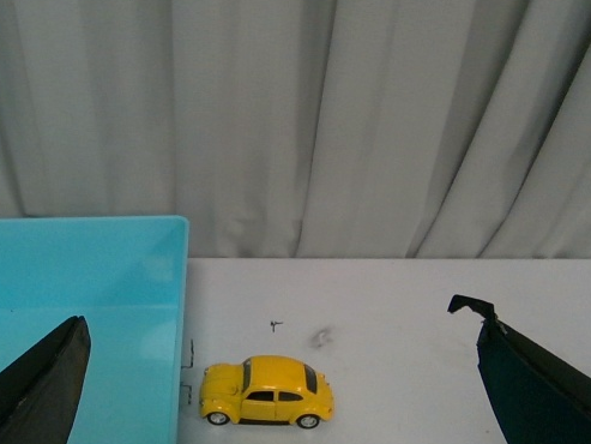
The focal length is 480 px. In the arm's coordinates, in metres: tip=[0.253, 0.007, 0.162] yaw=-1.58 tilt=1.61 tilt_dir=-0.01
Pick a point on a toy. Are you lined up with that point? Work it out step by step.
Toy: at (267, 391)
Where the gripper would land if lowered straight down: below the picture
Error right in the picture ≈ 0.024 m
Error up in the picture ≈ 0.180 m
Picture right, in the arm's axes = (cos(yaw), sin(yaw)) = (cos(-1.58), sin(-1.58)) = (-0.009, -1.000)
Picture up, in the arm's axes = (-sin(yaw), cos(yaw)) = (1.000, -0.009)
Move = error right × picture right + error up × picture up = 0.024 × (-0.009, -1.000) + 0.180 × (1.000, -0.009) = (0.180, -0.026) m
New position = tip + move = (0.253, 0.007) + (0.180, -0.026) = (0.433, -0.019) m
Length of the move = √(0.180² + (-0.026)²) = 0.182 m
Lined up (within 0.02 m)? 0.182 ≥ 0.02, so no
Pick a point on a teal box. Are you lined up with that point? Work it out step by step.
Teal box: at (4, 321)
Where the gripper would land if lowered straight down: below the picture
Error right in the picture ≈ -0.226 m
Error up in the picture ≈ 0.286 m
Picture right, in the arm's axes = (cos(yaw), sin(yaw)) = (cos(-1.58), sin(-1.58)) = (-0.009, -1.000)
Picture up, in the arm's axes = (-sin(yaw), cos(yaw)) = (1.000, -0.009)
Move = error right × picture right + error up × picture up = -0.226 × (-0.009, -1.000) + 0.286 × (1.000, -0.009) = (0.288, 0.223) m
New position = tip + move = (0.253, 0.007) + (0.288, 0.223) = (0.541, 0.230) m
Length of the move = √(0.288² + 0.223²) = 0.364 m
Lined up (within 0.02 m)? 0.364 ≥ 0.02, so no
